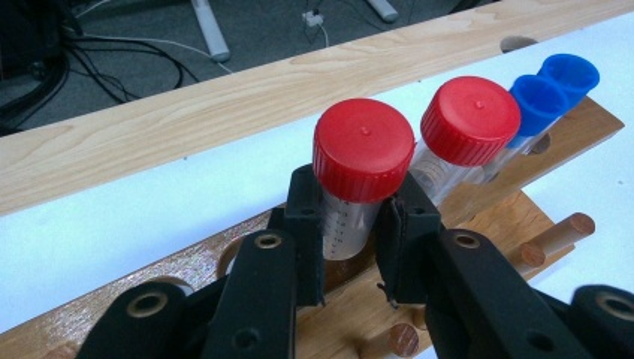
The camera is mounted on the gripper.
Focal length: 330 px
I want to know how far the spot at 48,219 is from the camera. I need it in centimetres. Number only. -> 20
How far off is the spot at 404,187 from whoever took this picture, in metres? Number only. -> 0.08
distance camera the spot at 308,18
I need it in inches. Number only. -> 53
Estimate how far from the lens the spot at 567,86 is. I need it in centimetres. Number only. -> 10
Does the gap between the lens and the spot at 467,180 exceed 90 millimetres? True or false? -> true
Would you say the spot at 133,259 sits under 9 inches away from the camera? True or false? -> true
